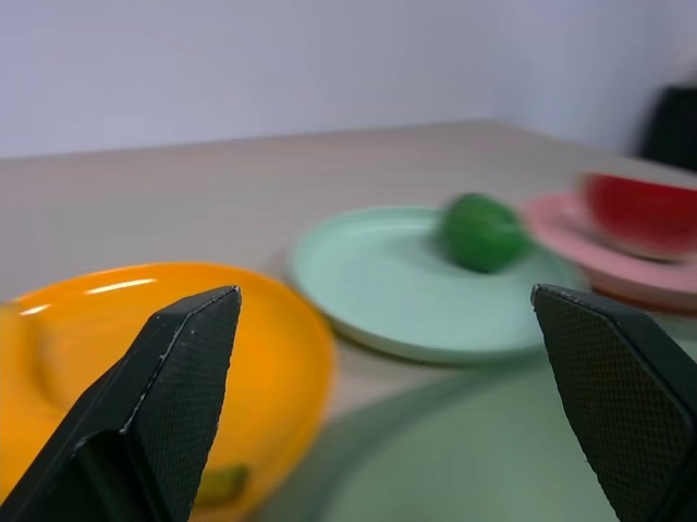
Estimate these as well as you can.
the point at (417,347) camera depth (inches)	9
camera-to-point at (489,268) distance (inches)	13
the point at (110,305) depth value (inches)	11
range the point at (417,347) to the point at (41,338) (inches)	8
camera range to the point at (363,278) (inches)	13
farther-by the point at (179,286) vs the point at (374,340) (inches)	2
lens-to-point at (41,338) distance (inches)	9
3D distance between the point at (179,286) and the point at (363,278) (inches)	5
